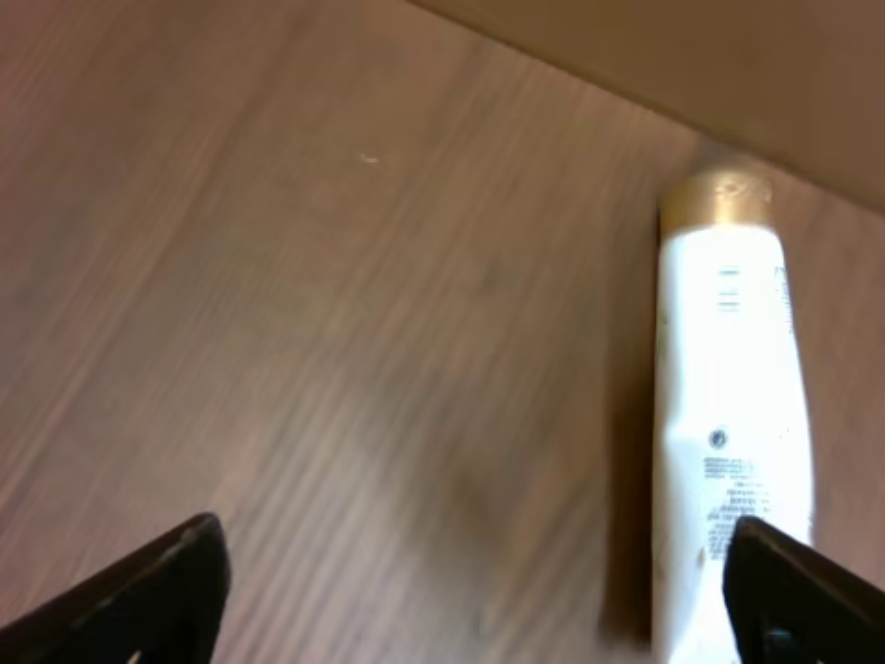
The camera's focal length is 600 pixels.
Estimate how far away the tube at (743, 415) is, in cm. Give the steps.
Real size ≈ 5.7 cm
Edge pixels: (657, 415), (806, 415)
Size in the image = 806 - 657 = 149 px
Distance = focal length × real size / size in the image = 600 × 5.7 / 149 = 23.0 cm
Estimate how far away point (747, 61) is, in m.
0.270
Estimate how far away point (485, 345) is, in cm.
27.6
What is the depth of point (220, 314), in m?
0.277
